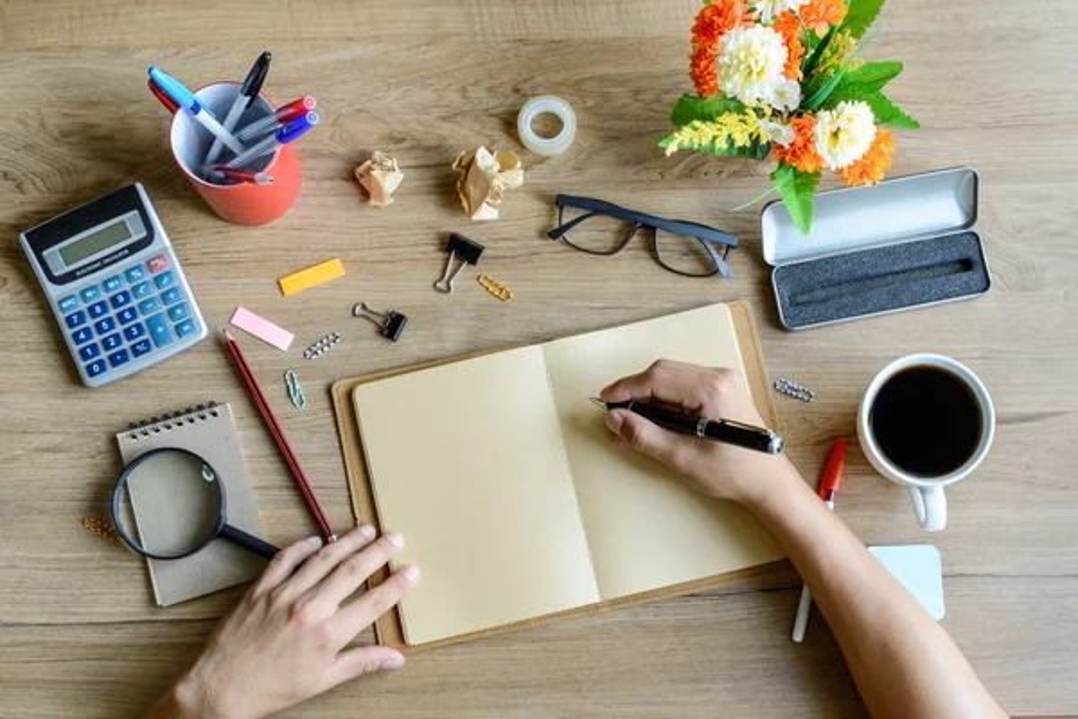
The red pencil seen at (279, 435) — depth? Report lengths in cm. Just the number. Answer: 96.8
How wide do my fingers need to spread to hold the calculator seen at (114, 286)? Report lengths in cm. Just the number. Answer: 9.5
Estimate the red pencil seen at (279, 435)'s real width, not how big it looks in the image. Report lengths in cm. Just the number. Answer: 0.8
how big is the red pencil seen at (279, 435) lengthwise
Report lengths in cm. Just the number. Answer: 17.0
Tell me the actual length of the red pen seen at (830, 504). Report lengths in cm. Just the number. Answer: 14.9
